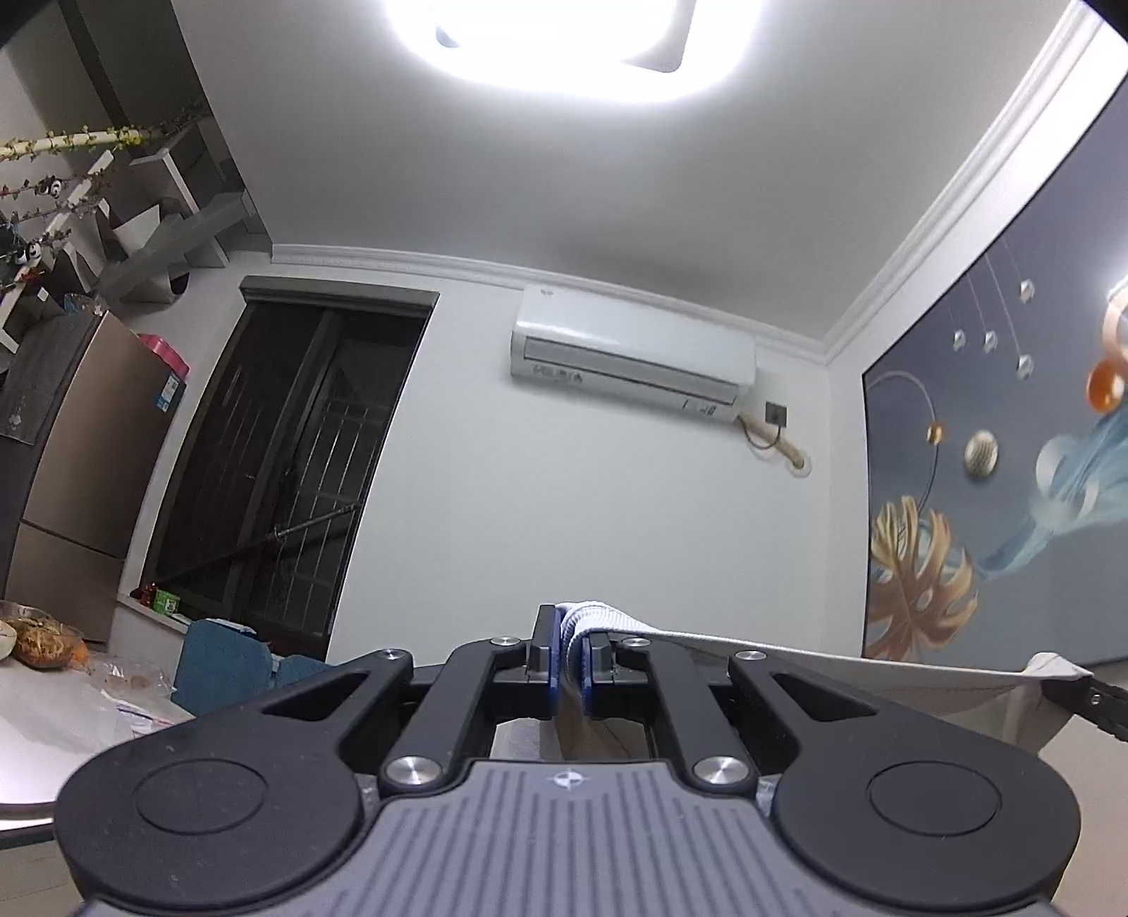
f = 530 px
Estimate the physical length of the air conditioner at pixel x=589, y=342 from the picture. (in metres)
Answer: Maybe 0.8 m.
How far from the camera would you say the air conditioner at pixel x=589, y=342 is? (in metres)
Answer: Depth: 1.6 m.
